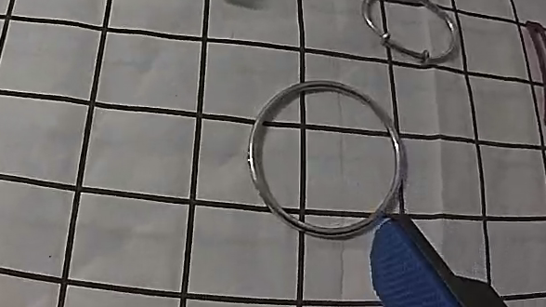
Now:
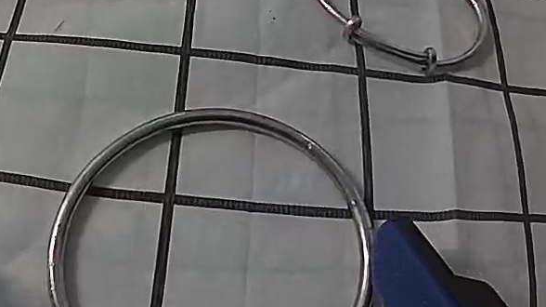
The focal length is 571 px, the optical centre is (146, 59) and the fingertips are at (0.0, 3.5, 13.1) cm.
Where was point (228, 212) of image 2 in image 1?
[330, 132]
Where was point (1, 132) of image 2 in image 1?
[211, 94]
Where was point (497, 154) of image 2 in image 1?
[461, 107]
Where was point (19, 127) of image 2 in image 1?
[221, 91]
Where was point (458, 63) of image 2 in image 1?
[440, 58]
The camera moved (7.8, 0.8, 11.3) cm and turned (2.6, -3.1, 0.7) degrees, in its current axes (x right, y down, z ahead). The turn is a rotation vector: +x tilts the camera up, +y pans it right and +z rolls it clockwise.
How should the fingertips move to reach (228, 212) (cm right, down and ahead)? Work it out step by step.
In image 1: (330, 132)
Lens distortion: too large to triangulate
Estimated depth ≈ 12.4 cm
Right of the camera = (x - centre x) · depth / focal length = (228 - 146) · 12.4 / 571 = 1.8 cm
Down from the camera = (y - centre y) · depth / focal length = (212 - 59) · 12.4 / 571 = 3.3 cm
Offset = (right, down, depth) - fingertips = (1.8, 3.3, 12.4) - (0.0, 3.5, 13.1) = (1.8, -0.2, -0.7) cm
Between the fingers? yes
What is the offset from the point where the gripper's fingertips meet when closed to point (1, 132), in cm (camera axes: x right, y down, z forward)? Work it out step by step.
In image 1: (211, 94)
Lens distortion: small
Corrected for the turn = (211, 94) rotated by (-2.6, 3.1, -0.7) degrees = (243, 119)
Disparity in x = 243 - 1 = 242 px
Pixels from centre = 243 - 146 = 97 px
Depth = (focal length · move right - pixels from centre · move ahead) / disparity = (571 · 7.8 - 97 · 11.3) / 242 = (4453.8 - 1096.1) / 242 = 3357.7 / 242 = 13.9 cm
Right of the camera = (x - centre x) · depth / focal length = (1 - 146) · 13.9 / 571 = -3.5 cm
Down from the camera = (y - centre y) · depth / focal length = (132 - 59) · 13.9 / 571 = 1.8 cm
Offset = (right, down, depth) - fingertips = (-3.5, 1.8, 13.9) - (0.0, 3.5, 13.1) = (-3.5, -1.7, 0.8) cm
Between the fingers? maybe
